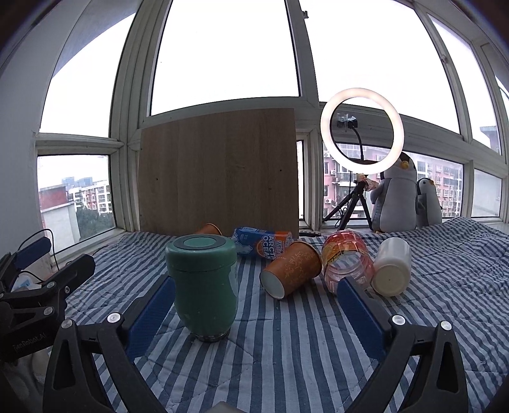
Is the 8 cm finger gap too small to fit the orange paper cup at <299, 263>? no
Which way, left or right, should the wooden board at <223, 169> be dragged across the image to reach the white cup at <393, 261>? right
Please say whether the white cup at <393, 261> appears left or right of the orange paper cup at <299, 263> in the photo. right
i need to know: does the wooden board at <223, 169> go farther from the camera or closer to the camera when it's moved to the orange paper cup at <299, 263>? closer
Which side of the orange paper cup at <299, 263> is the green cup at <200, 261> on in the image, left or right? left
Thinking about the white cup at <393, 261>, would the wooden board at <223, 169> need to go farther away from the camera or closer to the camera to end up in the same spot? closer
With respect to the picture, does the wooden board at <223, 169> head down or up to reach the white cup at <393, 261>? down
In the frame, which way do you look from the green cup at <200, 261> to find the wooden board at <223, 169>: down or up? up
